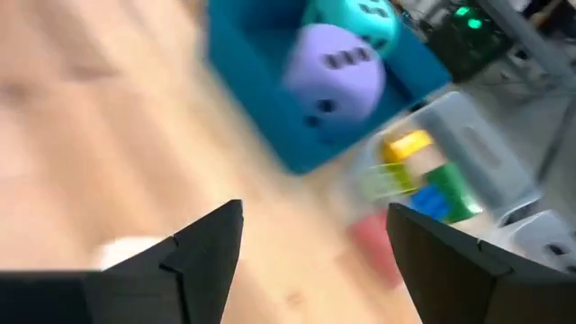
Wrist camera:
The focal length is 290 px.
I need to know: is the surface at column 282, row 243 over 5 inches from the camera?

Yes

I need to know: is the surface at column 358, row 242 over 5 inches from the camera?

Yes

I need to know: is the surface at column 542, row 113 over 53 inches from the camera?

Yes

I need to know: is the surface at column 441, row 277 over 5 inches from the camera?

No

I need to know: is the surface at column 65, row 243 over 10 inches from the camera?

No

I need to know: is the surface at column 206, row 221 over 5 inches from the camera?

No

